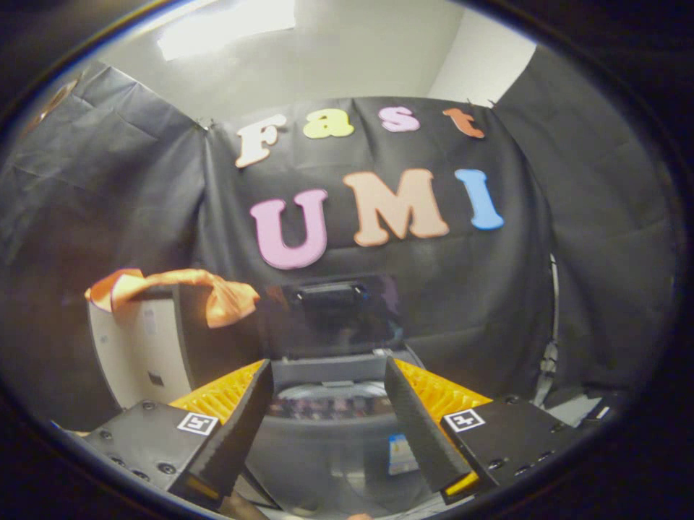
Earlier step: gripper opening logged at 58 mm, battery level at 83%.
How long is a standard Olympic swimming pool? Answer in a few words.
50 meters long
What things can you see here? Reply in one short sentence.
I can see two gripper fingers, an open appliance, an orange cloth, black drapes, colorful letters and a ceiling light.
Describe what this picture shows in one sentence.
A fisheye view past two gripper fingers shows a dark appliance with its lid raised, in front of black fabric decorated with colorful letters.
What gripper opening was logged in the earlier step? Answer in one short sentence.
The gripper opening was logged at 58 mm.
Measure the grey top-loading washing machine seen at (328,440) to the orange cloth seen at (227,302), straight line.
About 0.294m.
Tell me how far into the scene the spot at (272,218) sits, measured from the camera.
About 0.852m.
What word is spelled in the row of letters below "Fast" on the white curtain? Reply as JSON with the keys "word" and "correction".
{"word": "UMI", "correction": "The curtain is black, not white."}
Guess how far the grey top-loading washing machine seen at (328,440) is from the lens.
About 0.235m.
